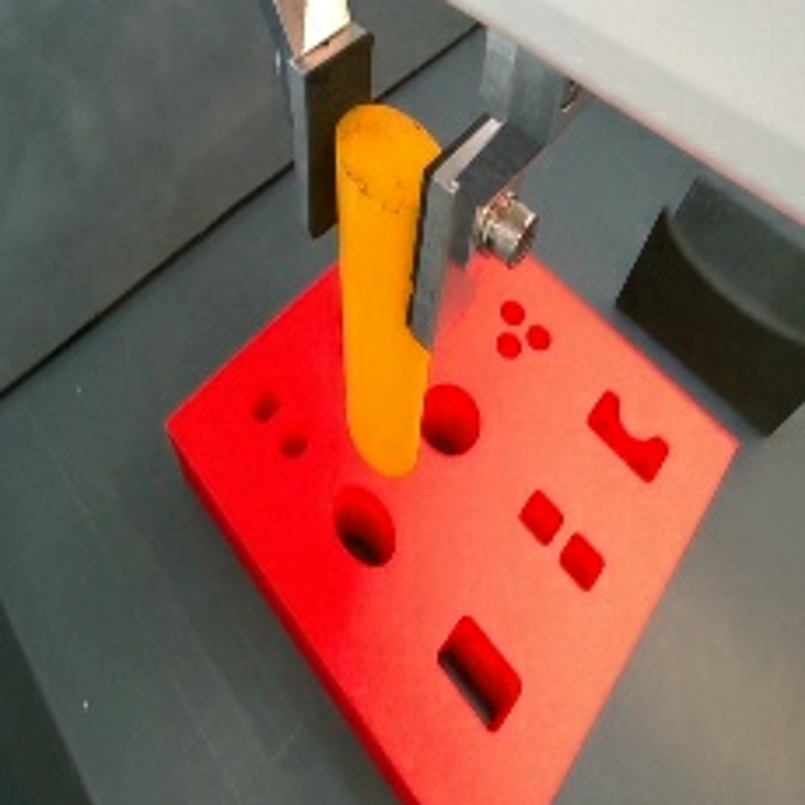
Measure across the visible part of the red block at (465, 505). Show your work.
Physical size ~ 23.1 cm
Edges: (310, 661), (626, 344)
Size in the image = sqrt((626 - 310)**2 + (661 - 344)**2) = 448 px
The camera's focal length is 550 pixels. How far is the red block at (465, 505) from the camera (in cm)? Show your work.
Depth = focal length * physical size / size in the image = 550 * 23.1 / 448 = 28.4 cm
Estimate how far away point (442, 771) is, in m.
0.23
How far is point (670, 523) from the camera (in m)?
0.28
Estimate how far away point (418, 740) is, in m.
0.24
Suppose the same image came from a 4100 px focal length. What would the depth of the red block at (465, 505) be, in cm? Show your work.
Depth = focal length * physical size / size in the image = 4100 * 23.1 / 448 = 211.4 cm
